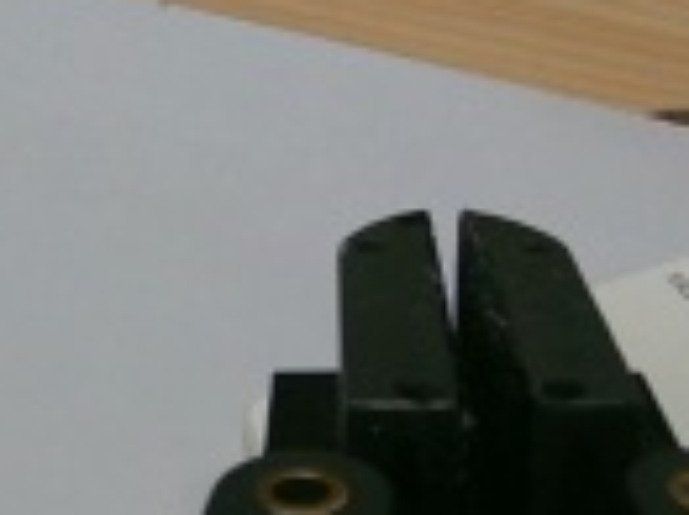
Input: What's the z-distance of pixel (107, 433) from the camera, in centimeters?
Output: 20.6 centimeters
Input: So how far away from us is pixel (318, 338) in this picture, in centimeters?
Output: 22.2 centimeters
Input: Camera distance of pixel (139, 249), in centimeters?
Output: 24.2 centimeters
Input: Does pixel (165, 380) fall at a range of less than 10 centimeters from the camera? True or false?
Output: false
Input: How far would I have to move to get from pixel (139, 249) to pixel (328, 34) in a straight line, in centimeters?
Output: 12.3 centimeters
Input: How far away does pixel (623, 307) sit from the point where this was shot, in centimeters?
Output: 19.1 centimeters
